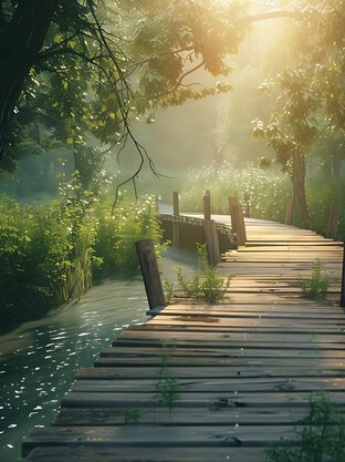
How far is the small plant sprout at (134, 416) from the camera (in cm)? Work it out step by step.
Edge pixels: (123, 414), (143, 414)
Real span ≈ 12.8 cm
Span in the image = 143 - 123 = 20 px
Focal length ≈ 660 px
Distance from the camera = focal length × real span / span in the image = 660 × 12.8 / 20 = 422.4 cm
